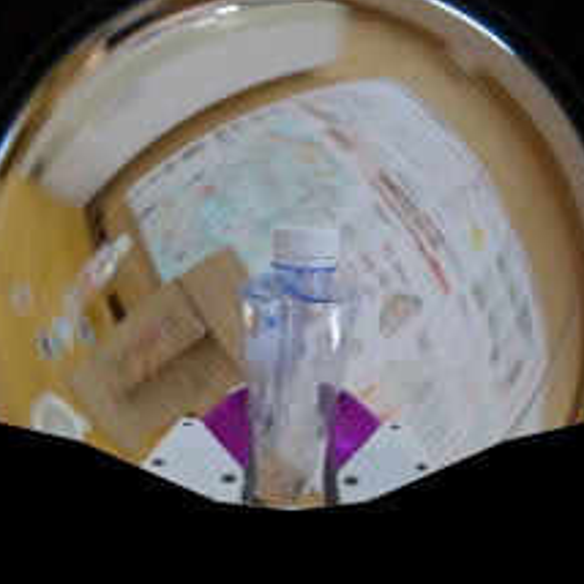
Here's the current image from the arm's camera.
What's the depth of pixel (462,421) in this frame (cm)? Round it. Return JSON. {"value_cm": 56}
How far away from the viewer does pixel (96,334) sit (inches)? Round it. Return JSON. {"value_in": 16}
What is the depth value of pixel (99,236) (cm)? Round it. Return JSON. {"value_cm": 59}
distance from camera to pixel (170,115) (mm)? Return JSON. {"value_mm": 504}
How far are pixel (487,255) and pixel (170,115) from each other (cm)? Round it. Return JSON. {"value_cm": 113}
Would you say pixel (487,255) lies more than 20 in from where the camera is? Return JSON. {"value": true}
